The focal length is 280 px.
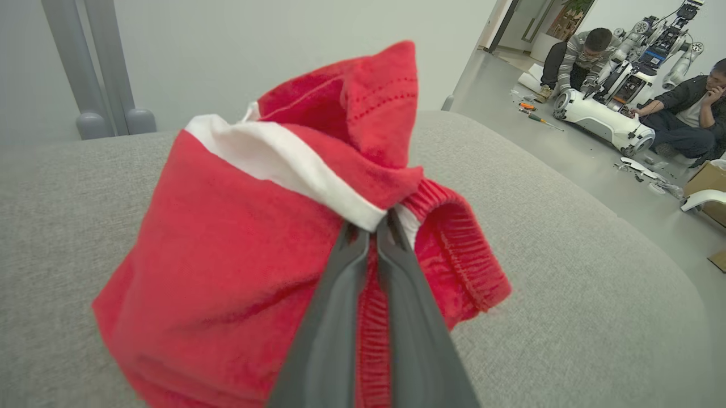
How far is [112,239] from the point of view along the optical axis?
157 millimetres

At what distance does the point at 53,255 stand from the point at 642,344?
0.43m

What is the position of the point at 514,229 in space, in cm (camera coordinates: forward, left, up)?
(28.0, -15.4, -3.5)

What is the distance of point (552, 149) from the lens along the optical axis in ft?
6.18

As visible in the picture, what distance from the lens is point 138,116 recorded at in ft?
1.56

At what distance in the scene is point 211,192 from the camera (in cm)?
11.2

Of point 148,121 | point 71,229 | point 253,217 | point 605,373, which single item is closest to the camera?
point 253,217

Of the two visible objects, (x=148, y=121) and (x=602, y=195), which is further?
(x=602, y=195)

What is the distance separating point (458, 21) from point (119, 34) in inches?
31.97

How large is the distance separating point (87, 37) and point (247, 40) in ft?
0.77

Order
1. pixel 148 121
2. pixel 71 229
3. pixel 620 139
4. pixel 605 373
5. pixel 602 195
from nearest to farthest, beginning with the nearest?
pixel 71 229 < pixel 605 373 < pixel 148 121 < pixel 602 195 < pixel 620 139

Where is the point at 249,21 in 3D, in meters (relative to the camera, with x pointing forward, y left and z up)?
(0.492, 0.203, 0.312)

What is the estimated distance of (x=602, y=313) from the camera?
9.11 inches

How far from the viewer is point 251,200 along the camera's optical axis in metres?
0.11

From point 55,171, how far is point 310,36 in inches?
20.13

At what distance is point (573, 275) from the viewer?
25.6cm

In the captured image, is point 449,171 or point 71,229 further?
point 449,171

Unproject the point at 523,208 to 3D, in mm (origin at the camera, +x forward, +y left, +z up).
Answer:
(318, -187, -16)

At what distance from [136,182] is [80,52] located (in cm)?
37.0

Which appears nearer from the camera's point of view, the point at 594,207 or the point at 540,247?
the point at 540,247

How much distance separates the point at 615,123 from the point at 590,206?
8.411 ft

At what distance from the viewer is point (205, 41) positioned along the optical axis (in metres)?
0.47

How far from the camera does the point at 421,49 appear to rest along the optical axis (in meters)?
0.79
